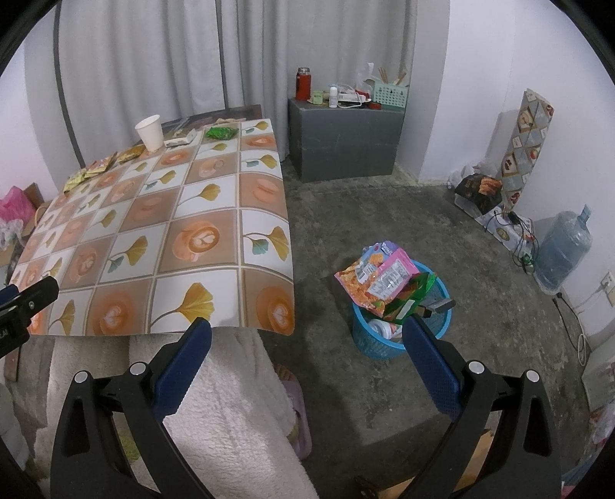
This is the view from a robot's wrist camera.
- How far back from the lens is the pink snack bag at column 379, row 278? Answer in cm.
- 55.2cm
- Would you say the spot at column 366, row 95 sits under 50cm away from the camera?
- no
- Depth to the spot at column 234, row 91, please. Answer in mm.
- 911mm
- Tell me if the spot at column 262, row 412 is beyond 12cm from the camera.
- yes
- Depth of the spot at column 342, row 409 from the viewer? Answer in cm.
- 52.6cm
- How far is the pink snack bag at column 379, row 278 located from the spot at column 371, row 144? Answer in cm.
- 86.8cm
